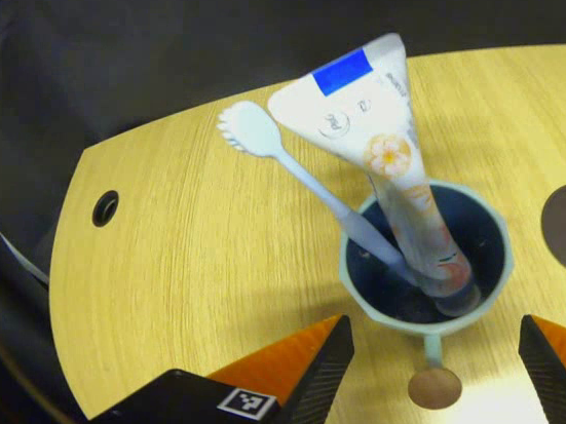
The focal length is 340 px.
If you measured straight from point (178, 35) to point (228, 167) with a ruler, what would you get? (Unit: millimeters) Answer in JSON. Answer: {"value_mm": 160}
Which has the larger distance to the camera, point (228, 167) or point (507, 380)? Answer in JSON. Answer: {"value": "point (228, 167)"}
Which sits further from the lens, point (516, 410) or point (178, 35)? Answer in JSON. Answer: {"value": "point (178, 35)"}
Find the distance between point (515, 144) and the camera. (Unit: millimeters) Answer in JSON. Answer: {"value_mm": 211}
